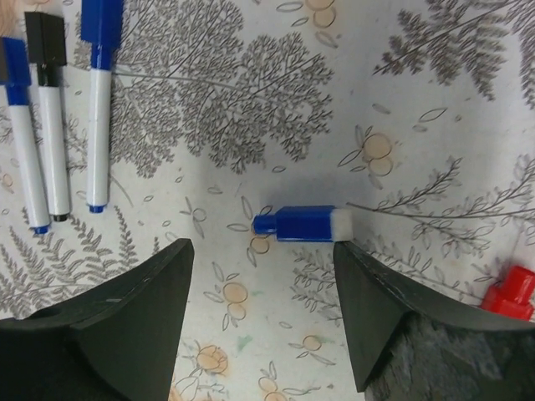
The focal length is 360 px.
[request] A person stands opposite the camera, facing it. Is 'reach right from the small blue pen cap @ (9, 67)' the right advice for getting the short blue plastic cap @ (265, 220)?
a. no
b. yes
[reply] a
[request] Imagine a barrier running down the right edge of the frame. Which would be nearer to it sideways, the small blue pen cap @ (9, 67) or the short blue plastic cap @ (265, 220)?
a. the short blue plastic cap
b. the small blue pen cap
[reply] a
